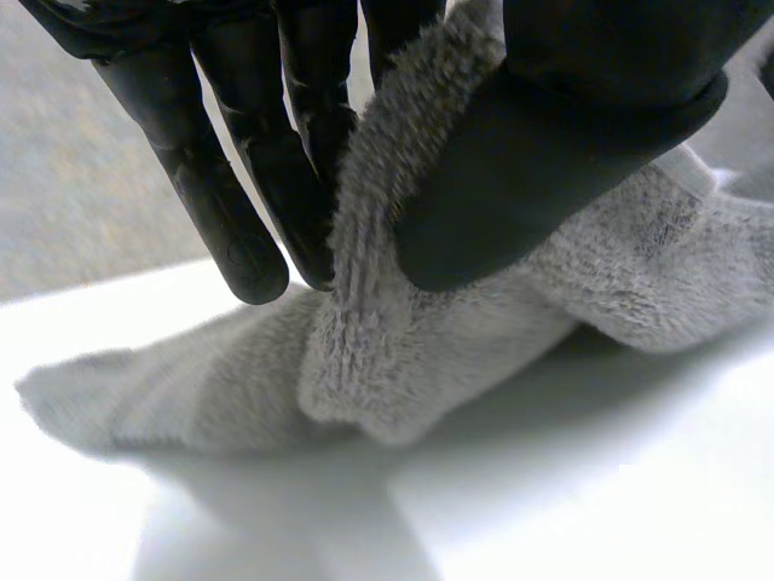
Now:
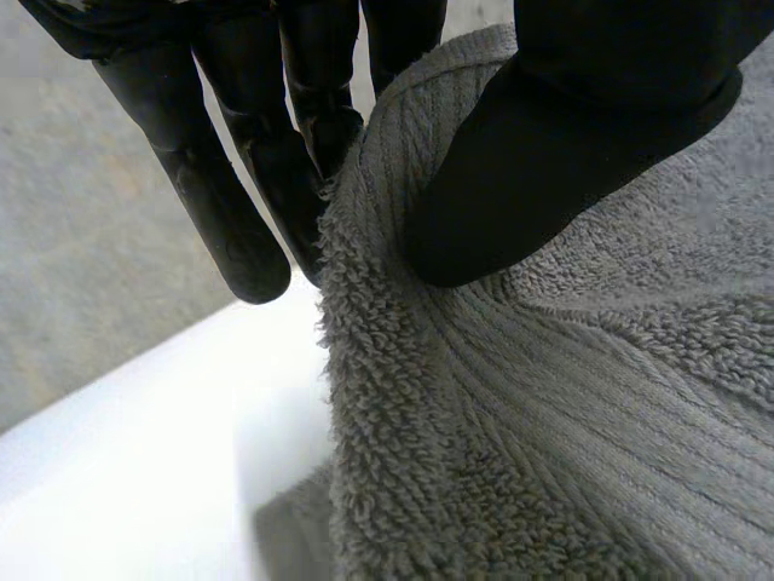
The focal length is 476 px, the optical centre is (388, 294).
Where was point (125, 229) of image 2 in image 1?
[57, 202]
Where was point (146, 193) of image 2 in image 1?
[81, 181]
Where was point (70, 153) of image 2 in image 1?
[31, 140]
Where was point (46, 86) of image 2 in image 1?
[27, 92]
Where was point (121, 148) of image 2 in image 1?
[71, 146]
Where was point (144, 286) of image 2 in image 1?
[60, 246]
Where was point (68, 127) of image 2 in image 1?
[35, 122]
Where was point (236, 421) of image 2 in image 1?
[81, 350]
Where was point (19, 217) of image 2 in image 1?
out of view
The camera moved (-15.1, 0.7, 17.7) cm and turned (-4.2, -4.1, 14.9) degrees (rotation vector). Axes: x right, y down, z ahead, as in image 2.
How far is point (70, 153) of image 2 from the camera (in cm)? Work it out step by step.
In image 1: (31, 140)
Lens distortion: small
With the camera's turn undone = (31, 140) rotated by (4.2, 4.1, -14.9) degrees = (45, 201)
Disparity in y = 201 − 153 = 48 px
Pixels from centre = 201 − 294 = -93 px
Depth = (focal length × move down − pixels from centre × move ahead) / disparity = (476 × 0.7 − (-93) × 17.7) / 48 = (333.2 − (-1646.1)) / 48 = 1979.3 / 48 = 41.2 cm
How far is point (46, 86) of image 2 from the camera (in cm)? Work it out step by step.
In image 1: (27, 92)
Lens distortion: small
With the camera's turn undone = (27, 92) rotated by (4.2, 4.1, -14.9) degrees = (27, 156)
Disparity in y = 156 − 86 = 70 px
Pixels from centre = 156 − 294 = -138 px
Depth = (focal length × move down − pixels from centre × move ahead) / disparity = (476 × 0.7 − (-138) × 17.7) / 70 = (333.2 − (-2442.6)) / 70 = 2775.8 / 70 = 39.7 cm
